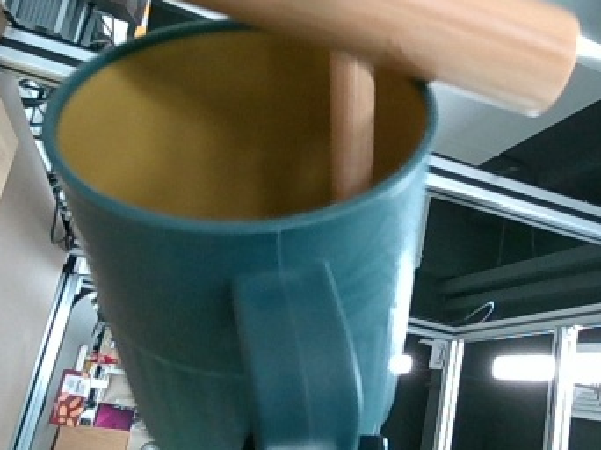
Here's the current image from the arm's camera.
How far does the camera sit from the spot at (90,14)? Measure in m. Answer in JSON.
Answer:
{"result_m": 0.88}
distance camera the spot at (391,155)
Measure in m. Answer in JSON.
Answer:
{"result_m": 0.16}
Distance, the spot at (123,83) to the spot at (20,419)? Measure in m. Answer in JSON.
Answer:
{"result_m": 1.84}
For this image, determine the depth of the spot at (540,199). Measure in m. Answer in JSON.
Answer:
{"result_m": 0.87}
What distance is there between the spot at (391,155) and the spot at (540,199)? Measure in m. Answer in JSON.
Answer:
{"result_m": 0.76}
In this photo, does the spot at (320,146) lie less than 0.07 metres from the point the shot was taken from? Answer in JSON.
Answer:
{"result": false}
